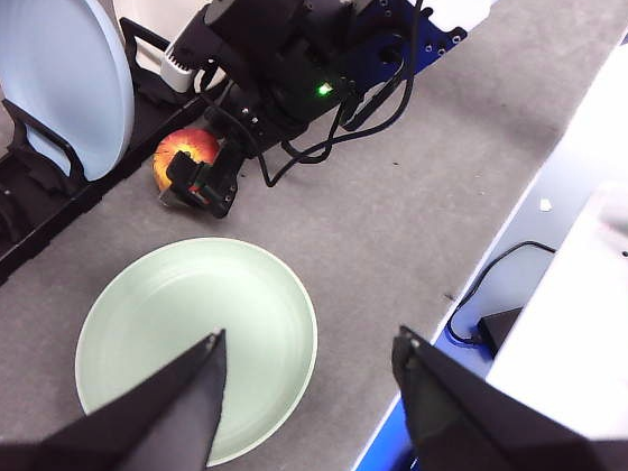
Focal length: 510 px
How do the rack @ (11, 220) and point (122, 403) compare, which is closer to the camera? Point (122, 403)
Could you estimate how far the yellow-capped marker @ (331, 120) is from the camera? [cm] I can't find the yellow-capped marker in this picture.
